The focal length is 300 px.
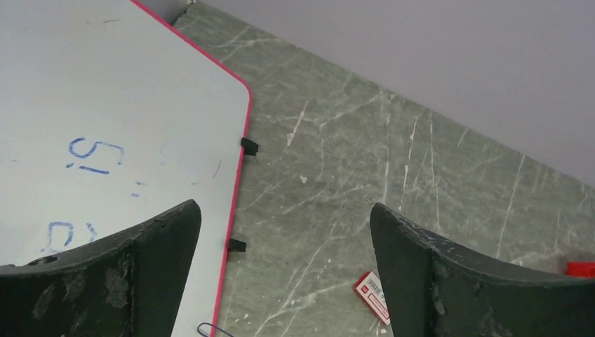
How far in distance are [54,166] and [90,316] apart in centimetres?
26.2

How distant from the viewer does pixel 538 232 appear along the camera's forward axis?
1.965 ft

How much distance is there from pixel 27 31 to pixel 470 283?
365 mm

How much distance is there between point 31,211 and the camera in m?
0.250

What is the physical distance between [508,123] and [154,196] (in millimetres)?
670

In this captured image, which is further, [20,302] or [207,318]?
[207,318]

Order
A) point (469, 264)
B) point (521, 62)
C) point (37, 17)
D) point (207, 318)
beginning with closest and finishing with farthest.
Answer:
point (469, 264)
point (37, 17)
point (207, 318)
point (521, 62)

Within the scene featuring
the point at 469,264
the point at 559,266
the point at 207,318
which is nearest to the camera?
the point at 469,264

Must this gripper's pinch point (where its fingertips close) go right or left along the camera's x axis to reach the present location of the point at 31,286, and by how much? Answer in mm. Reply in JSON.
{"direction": "left", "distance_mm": 42}

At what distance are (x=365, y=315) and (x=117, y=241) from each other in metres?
0.439

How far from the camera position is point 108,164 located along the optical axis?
30.3 cm

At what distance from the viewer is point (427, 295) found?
0.084 metres

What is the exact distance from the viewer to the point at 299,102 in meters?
0.566

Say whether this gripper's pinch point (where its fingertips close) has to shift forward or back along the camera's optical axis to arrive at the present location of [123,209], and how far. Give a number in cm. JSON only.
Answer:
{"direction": "forward", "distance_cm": 16.1}

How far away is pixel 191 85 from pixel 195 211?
11.87 inches

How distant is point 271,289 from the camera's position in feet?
1.412

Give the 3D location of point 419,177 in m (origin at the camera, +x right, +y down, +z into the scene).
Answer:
(0.232, 0.014, 0.572)

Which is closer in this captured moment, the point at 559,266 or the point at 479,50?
the point at 479,50

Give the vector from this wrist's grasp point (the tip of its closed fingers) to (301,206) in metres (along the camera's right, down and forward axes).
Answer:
(0.013, 0.041, 0.340)

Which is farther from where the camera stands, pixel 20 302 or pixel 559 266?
pixel 559 266

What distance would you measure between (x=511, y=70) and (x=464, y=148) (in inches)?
6.67

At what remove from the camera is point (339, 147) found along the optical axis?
550 millimetres

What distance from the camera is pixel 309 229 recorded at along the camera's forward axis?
0.478 metres

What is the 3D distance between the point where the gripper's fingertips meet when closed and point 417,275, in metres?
0.074

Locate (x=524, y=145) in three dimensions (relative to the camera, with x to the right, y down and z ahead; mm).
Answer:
(496, -54, 653)

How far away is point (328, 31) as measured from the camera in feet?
1.876

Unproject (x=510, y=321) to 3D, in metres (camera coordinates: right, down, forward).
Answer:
(0.040, 0.028, 0.056)
